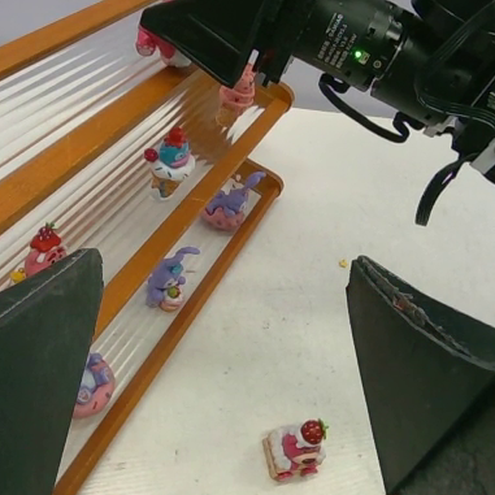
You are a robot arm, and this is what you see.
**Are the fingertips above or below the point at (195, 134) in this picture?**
Below.

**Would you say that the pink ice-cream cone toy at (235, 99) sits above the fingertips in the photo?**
Yes.

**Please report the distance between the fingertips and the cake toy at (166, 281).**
16.1 inches.

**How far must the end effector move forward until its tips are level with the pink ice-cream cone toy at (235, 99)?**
14.0 inches.

